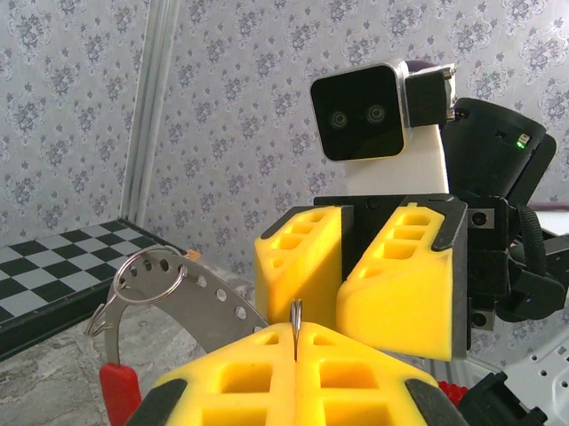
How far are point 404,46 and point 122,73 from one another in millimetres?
558

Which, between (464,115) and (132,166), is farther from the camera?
(132,166)

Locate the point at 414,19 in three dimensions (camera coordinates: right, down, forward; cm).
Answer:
(22.1, -34.1, 60.7)

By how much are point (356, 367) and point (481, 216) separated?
0.384ft

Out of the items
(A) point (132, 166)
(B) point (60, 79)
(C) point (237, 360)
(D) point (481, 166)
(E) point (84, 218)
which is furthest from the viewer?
(A) point (132, 166)

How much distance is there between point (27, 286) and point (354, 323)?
1.756 ft

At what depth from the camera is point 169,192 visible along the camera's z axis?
2.758 feet

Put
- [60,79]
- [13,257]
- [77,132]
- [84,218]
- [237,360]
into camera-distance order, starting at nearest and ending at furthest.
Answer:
[237,360]
[13,257]
[60,79]
[77,132]
[84,218]

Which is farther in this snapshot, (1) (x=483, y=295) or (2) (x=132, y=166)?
(2) (x=132, y=166)

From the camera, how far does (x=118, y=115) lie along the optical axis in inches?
29.27

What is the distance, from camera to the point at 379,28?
0.627 m

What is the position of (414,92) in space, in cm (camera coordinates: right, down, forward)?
(5.4, -5.2, 15.0)

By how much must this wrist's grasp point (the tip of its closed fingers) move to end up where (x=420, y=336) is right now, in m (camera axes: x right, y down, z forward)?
(0.037, 0.001, 0.007)

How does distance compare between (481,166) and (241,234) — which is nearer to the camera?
(481,166)

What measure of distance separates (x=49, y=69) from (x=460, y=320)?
0.702m

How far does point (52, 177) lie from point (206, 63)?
1.249ft

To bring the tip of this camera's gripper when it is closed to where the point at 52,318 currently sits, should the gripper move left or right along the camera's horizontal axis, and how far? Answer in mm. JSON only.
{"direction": "left", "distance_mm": 309}

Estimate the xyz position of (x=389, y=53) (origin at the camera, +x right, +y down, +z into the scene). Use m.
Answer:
(0.184, -0.291, 0.631)

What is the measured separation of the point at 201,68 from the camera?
74.8cm

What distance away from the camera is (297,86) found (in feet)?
2.277

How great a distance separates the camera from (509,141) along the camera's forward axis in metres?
0.201

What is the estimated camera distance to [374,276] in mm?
100

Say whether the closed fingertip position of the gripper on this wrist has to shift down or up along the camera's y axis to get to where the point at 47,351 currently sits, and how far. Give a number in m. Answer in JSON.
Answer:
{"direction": "down", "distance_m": 0.138}

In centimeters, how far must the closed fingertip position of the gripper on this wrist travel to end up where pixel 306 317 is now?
3.1

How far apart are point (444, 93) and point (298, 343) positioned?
0.405 ft

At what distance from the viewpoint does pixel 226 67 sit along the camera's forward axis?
2.397ft

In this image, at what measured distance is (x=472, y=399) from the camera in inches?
15.15
